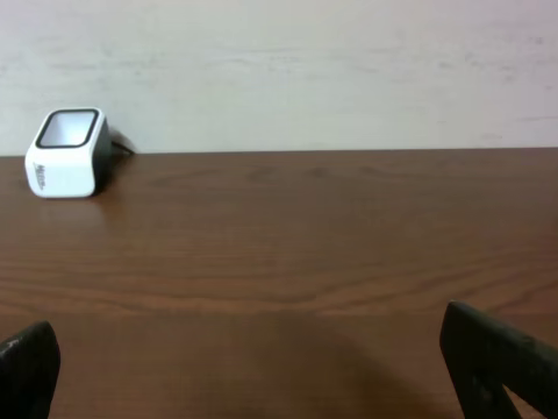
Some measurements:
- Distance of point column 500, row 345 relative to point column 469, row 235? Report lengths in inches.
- 15.2 in
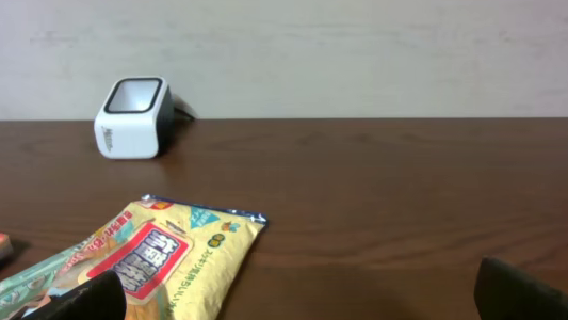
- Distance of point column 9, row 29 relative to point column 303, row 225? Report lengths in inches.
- 22.6 in
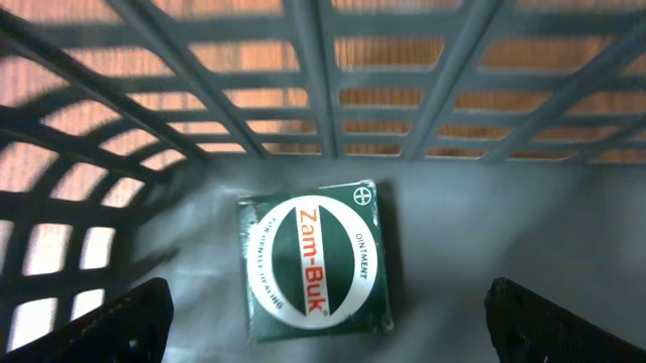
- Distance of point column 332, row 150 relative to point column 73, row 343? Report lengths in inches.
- 4.4 in
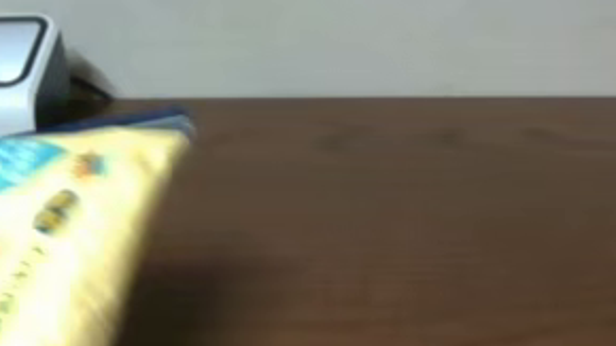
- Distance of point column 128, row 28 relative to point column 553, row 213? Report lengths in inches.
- 14.7 in
